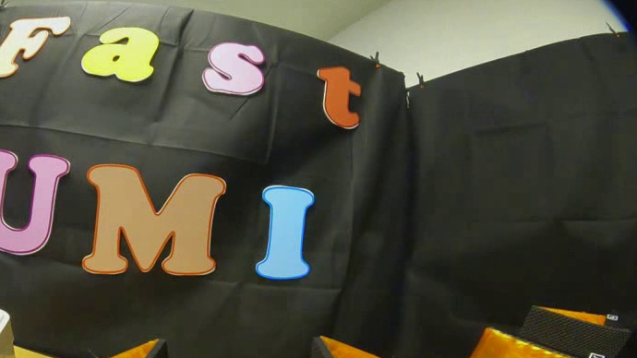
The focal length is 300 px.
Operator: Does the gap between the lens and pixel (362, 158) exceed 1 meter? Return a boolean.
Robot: False
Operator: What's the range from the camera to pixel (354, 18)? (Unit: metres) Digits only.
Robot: 1.719
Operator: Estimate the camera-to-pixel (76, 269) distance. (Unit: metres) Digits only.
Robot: 0.480
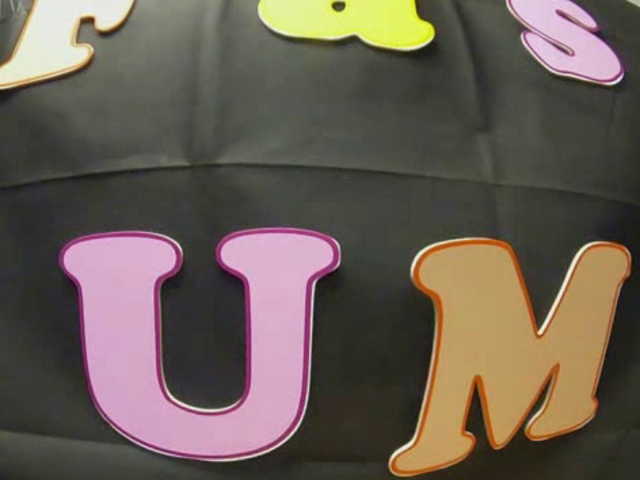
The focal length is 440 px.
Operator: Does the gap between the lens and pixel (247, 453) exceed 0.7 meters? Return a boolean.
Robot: False
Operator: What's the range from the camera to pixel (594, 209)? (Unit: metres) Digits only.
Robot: 0.491
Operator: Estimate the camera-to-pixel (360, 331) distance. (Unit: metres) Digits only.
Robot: 0.451
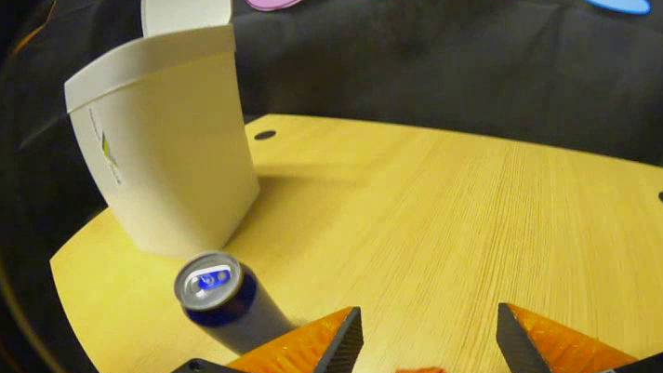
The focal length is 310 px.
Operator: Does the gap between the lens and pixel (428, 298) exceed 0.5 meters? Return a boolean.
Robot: False
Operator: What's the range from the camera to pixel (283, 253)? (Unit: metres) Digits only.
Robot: 0.351
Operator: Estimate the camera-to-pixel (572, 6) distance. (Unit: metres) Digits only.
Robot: 0.353
